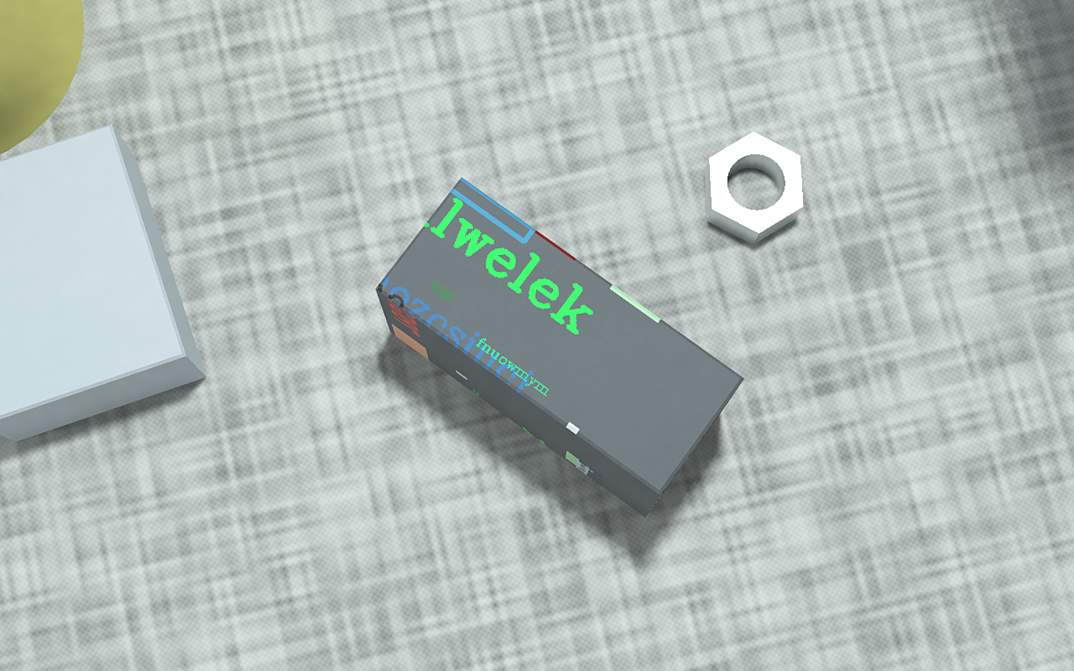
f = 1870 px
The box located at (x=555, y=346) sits 18.5 inches from the camera.
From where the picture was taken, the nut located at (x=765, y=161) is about 20.9 inches away.
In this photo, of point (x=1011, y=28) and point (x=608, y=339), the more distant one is point (x=1011, y=28).
